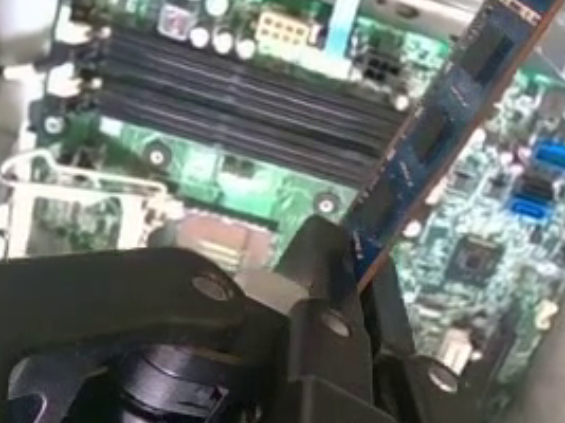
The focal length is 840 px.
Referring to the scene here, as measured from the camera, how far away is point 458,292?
383 mm

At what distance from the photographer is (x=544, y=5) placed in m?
0.132

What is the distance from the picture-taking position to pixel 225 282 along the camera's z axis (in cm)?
11.8

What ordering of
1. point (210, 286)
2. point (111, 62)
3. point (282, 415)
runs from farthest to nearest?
point (111, 62), point (210, 286), point (282, 415)

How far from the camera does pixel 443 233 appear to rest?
0.371 metres

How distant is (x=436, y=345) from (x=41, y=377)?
326 millimetres

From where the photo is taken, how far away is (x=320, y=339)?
0.371 feet

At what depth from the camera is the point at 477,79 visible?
0.139 m

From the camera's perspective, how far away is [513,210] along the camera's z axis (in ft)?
1.175

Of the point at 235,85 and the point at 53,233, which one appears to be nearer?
the point at 235,85

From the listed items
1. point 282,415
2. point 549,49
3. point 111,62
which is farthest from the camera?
point 111,62

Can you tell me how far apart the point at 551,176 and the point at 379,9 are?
0.102 meters

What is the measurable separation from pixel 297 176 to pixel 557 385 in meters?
0.151

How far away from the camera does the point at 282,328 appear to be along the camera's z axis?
0.388 ft

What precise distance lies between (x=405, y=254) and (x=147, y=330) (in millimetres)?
286

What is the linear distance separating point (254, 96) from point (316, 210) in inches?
2.29

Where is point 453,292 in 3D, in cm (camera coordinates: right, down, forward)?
(7.9, 3.8, 38.3)

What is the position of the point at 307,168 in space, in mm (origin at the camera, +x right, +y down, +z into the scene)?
(11, -18, 354)

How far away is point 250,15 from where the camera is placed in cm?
33.4

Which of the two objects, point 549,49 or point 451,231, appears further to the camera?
point 451,231

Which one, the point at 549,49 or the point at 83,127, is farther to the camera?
the point at 83,127

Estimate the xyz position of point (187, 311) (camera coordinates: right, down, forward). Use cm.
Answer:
(-1.2, 1.3, 10.6)

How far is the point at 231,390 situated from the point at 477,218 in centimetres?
27.5
